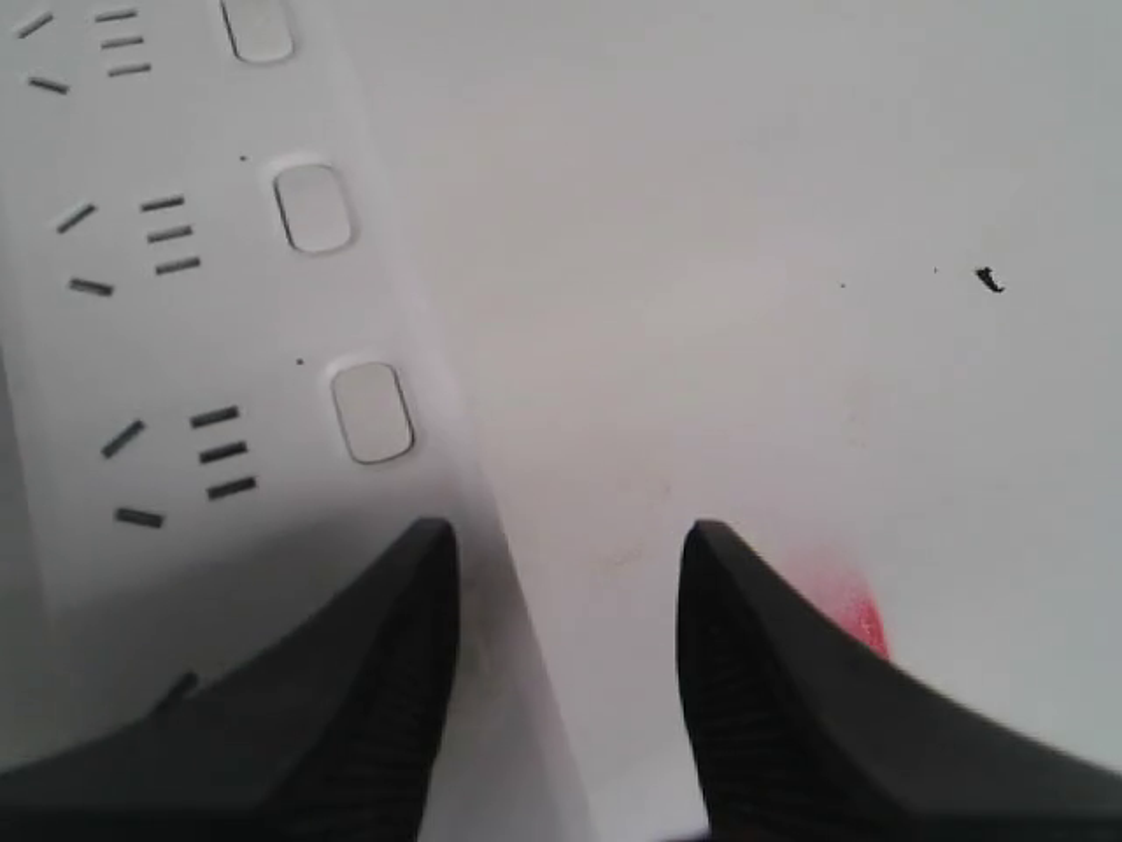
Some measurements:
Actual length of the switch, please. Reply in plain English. My estimate is 1.9 centimeters.
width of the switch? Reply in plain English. Something like 1.2 centimeters.
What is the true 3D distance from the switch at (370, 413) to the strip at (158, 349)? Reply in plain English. About 3.8 centimeters apart.
